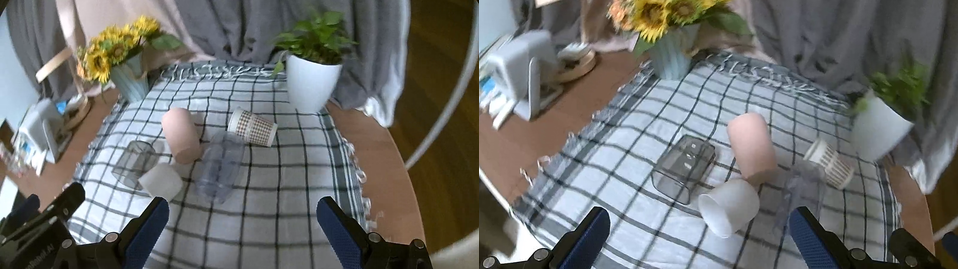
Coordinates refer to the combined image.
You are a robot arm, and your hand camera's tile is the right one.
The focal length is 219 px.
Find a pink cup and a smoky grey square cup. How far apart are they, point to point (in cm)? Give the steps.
Pink cup: at (752, 146), depth ≈ 33.9 cm
Smoky grey square cup: at (684, 168), depth ≈ 36.5 cm
Offset in the image plane ≈ 11.4 cm
Depth offset = 36.5 - 33.9 = 2.6 cm
Total distance = √(offset in the image plane² + depth offset²) = √(11.4² + 2.6²) = 11.7 cm
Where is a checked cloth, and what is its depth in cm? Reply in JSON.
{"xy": [638, 246], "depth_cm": 27.2}
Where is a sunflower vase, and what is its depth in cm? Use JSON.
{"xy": [672, 58], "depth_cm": 50.2}
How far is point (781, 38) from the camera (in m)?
0.506
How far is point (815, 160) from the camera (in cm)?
34.1
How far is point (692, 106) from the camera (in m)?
0.487
